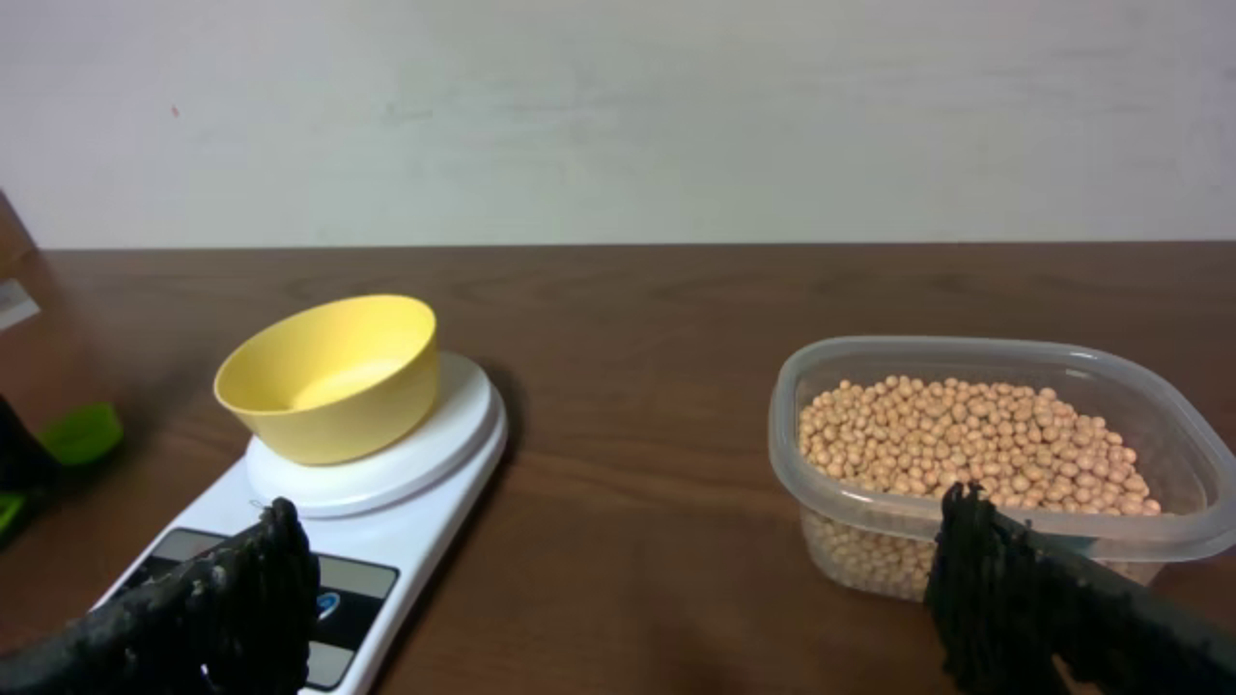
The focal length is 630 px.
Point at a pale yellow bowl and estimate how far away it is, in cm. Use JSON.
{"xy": [329, 383], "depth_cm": 38.1}
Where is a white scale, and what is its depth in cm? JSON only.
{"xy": [383, 504], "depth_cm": 30.7}
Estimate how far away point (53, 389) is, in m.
0.534
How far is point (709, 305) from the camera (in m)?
0.501
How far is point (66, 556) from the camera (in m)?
0.355
